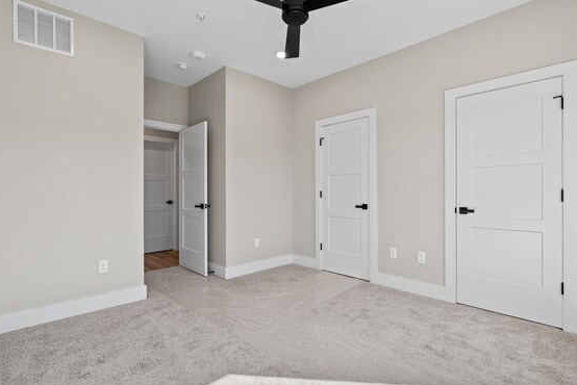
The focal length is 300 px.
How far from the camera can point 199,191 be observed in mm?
4049

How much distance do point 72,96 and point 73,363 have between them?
2.20m

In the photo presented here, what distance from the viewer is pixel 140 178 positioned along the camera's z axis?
311cm

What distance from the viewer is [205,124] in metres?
3.90

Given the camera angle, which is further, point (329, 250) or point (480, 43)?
point (329, 250)

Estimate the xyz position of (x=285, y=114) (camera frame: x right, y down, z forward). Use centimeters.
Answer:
(-4, -121, 462)

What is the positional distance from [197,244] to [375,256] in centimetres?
235

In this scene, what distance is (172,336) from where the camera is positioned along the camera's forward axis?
2.30 m

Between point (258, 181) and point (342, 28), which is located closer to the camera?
point (342, 28)

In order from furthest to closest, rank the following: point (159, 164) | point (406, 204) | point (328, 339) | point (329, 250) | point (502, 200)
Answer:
1. point (159, 164)
2. point (329, 250)
3. point (406, 204)
4. point (502, 200)
5. point (328, 339)

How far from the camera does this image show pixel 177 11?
268 cm

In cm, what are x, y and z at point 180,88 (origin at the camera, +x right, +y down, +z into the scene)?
(-164, -158, 451)

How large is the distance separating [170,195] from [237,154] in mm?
2607

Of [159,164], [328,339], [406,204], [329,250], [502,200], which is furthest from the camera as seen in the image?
[159,164]

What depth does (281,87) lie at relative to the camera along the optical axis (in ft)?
15.0

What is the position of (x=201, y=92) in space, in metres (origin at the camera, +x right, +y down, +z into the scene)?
(-1.26, -1.46, 4.31)

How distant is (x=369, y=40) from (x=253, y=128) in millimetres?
1834

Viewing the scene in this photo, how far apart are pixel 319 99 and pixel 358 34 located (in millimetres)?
1297

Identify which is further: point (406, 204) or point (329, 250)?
point (329, 250)

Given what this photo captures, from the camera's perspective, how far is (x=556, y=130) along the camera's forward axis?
2.44 m

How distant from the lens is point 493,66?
2.77 m

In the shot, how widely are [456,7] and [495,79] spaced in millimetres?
733

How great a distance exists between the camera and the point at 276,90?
4487mm
